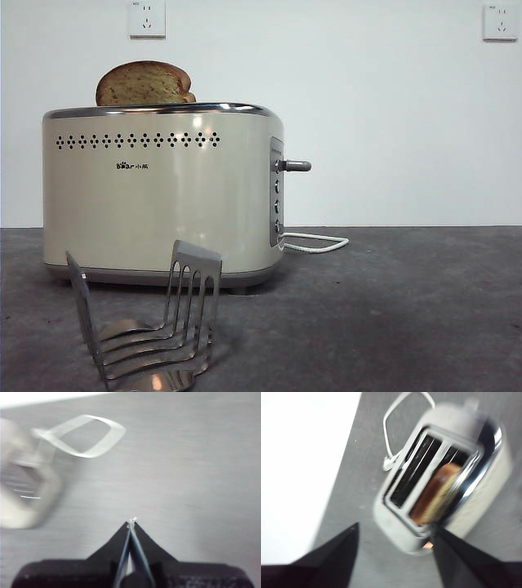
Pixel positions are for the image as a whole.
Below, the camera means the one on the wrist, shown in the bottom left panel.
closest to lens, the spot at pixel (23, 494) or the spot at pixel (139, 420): the spot at pixel (23, 494)
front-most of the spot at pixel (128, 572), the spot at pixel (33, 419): the spot at pixel (128, 572)
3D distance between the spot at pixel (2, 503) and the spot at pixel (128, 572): 0.242 meters
